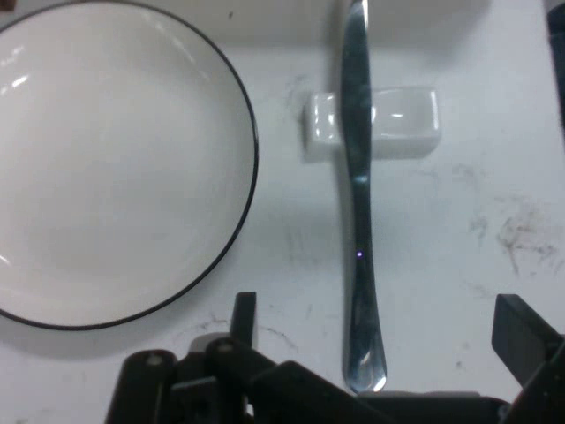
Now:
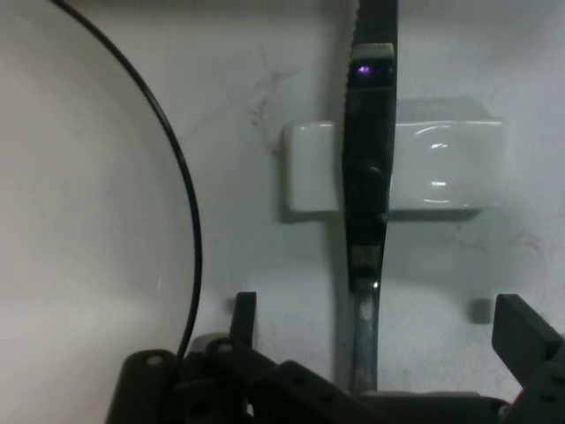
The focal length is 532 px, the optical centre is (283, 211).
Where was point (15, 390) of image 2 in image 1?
[122, 277]
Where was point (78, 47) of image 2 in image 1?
[184, 59]
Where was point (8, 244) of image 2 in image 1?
[129, 177]
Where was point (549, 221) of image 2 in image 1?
[476, 157]
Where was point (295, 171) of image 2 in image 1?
[312, 122]
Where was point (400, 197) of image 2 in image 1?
[379, 134]
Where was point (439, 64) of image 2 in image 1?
[395, 68]
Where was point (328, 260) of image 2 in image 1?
[336, 186]
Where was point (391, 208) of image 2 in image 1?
[374, 139]
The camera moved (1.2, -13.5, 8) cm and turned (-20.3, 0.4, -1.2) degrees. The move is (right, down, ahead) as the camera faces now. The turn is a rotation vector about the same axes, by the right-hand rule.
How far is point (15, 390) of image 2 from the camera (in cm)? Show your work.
In image 1: (122, 277)
Lens distortion: small
Corrected for the turn = (122, 277) rotated by (20.3, -0.4, 1.2) degrees = (115, 82)
Parallax in y = 82 − 390 = -308 px
Pixels from centre = 82 − 211 = -129 px
Depth = (focal length × move down − pixels from centre × move ahead) / parallax = (532 × (-13.5) − (-129) × 8) / (-308) = (-7182 − (-1032)) / (-308) = -6150 / (-308) = 20.0 cm
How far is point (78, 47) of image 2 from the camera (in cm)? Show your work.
In image 1: (184, 59)
Lens distortion: small
Corrected for the turn = (184, 59) rotated by (20.3, -0.4, 1.2) degrees = (167, -182)
Parallax in y = -182 − 47 = -229 px
Pixels from centre = -182 − 211 = -393 px
Depth = (focal length × move down − pixels from centre × move ahead) / parallax = (532 × (-13.5) − (-393) × 8) / (-229) = (-7182 − (-3144)) / (-229) = -4038 / (-229) = 17.6 cm
